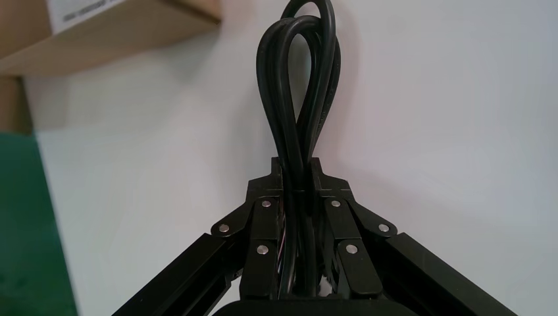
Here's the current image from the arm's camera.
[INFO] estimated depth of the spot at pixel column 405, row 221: 17.2 centimeters
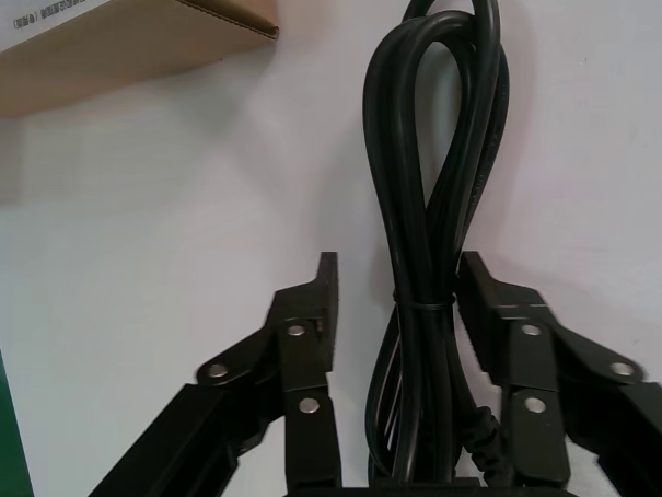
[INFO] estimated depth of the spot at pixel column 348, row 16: 16.6 centimeters
